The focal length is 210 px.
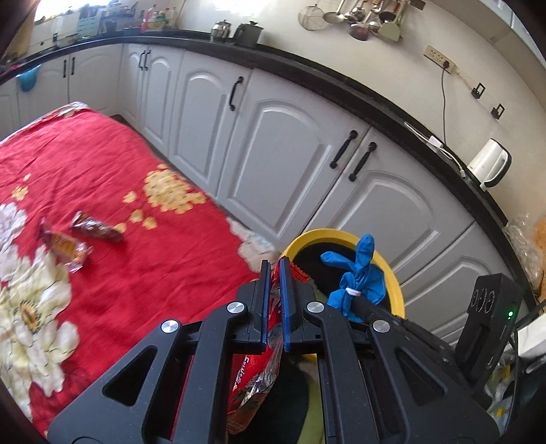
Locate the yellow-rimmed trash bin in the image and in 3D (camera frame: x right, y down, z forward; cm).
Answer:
(341,235), at (14.0, 3.6, 41.1)

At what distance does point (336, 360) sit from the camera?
0.050 meters

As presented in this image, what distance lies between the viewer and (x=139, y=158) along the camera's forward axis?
0.265 meters

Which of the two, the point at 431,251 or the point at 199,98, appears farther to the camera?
the point at 199,98

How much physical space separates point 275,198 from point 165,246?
55.1cm

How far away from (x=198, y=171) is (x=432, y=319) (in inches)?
46.78

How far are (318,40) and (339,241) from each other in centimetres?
105.9

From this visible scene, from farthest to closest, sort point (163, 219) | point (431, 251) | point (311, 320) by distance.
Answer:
point (431, 251) > point (163, 219) > point (311, 320)

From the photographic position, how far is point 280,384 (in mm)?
223

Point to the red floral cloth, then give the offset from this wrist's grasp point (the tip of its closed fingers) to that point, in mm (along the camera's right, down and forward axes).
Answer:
(118,178), offset (-218, -90, 106)

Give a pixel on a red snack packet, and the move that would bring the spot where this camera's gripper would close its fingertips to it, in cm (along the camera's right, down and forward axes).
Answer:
(262,372), offset (-0.5, 3.9, -5.0)

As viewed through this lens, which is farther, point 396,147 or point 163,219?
point 396,147

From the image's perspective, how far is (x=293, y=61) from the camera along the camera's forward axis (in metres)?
0.899

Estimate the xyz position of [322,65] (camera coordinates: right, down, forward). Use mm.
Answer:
(263, -797, 865)

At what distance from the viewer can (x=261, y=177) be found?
72.2 centimetres

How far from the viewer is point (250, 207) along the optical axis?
32.45 inches

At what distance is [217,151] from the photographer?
2.552ft

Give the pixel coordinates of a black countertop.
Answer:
(341,82)

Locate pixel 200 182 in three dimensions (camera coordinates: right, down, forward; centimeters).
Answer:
(-33.9, -16.3, 93.9)

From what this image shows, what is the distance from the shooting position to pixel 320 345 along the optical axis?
0.064 m

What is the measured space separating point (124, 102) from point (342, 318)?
1699 millimetres

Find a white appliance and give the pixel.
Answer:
[489, 163]
